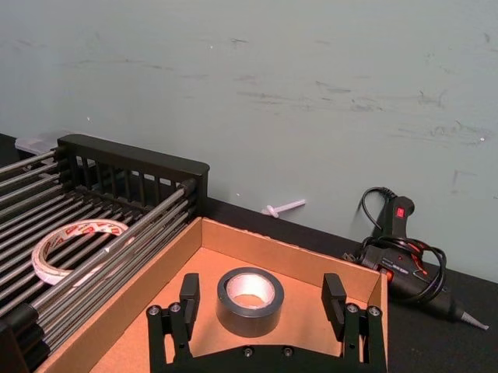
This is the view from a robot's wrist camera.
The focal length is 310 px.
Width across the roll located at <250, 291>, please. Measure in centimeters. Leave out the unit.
5.5

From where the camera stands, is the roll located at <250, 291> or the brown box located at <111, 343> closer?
brown box

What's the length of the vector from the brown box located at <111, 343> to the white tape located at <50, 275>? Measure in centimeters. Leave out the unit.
9.0

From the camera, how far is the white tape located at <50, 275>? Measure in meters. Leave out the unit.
0.275

